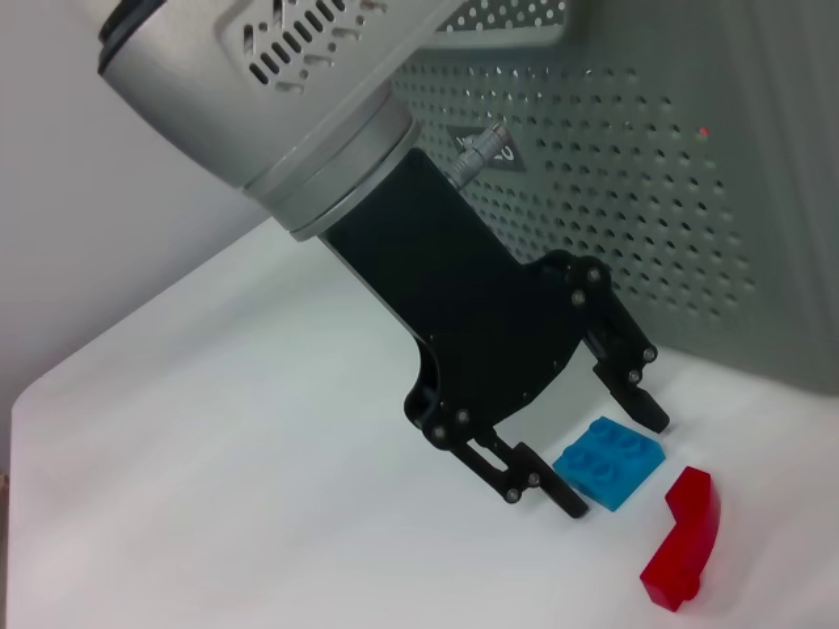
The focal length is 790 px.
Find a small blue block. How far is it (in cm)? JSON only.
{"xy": [610, 459], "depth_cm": 31.2}
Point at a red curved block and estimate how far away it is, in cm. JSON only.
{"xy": [671, 575], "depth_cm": 25.9}
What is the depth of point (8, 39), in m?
0.623
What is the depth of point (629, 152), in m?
0.275
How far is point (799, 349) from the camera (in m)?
0.284
